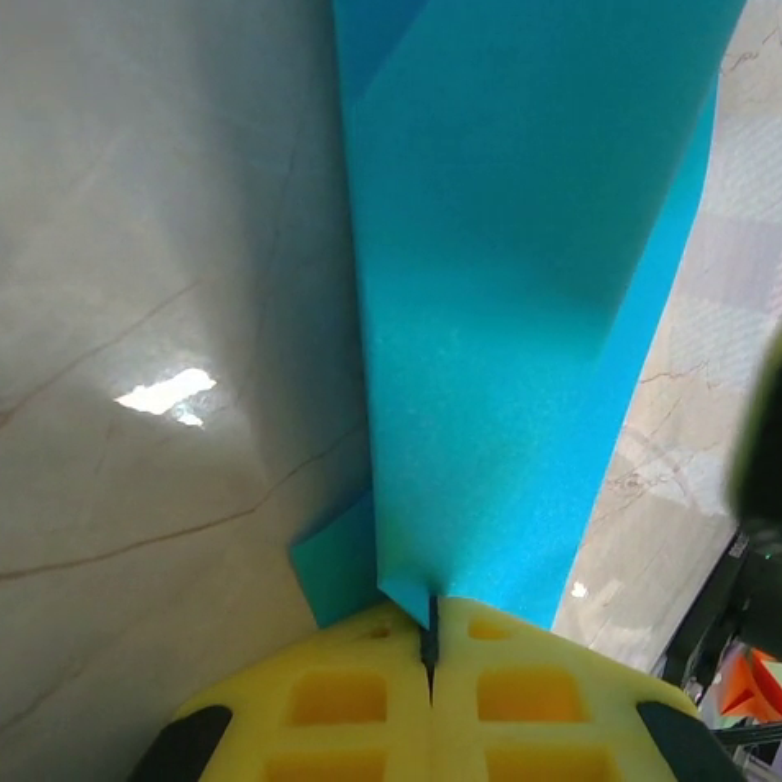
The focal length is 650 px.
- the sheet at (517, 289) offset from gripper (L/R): Right 1.1 cm
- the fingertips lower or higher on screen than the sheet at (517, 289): Lower
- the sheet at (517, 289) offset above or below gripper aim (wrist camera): Up 4.8 cm
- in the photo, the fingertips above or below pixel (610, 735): Above
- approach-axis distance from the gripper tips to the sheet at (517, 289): 1.0 cm
